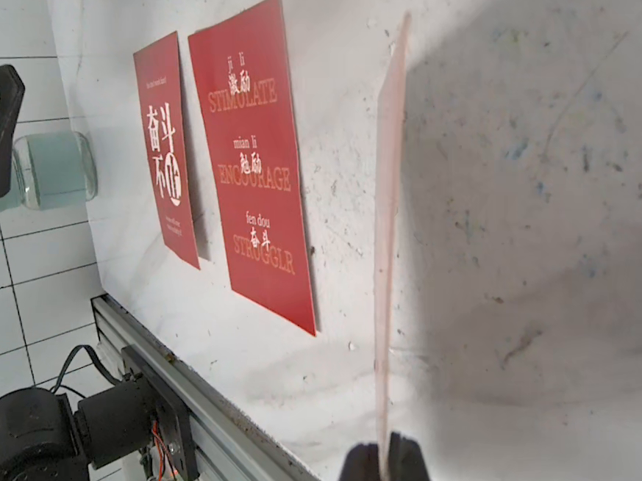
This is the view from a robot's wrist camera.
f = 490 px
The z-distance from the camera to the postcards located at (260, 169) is 24.6 cm.
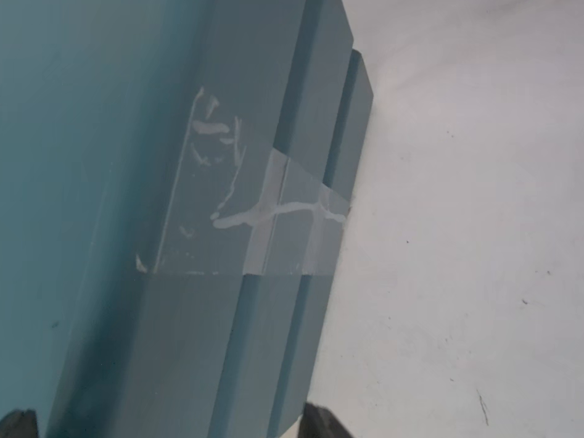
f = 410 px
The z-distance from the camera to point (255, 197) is 14.6 cm.
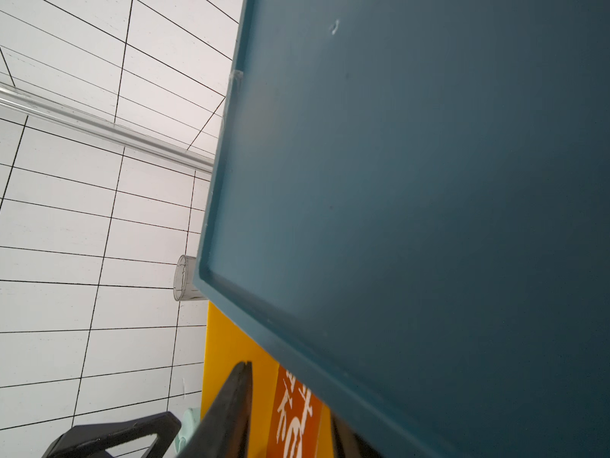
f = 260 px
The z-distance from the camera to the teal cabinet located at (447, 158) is 4.9 cm.
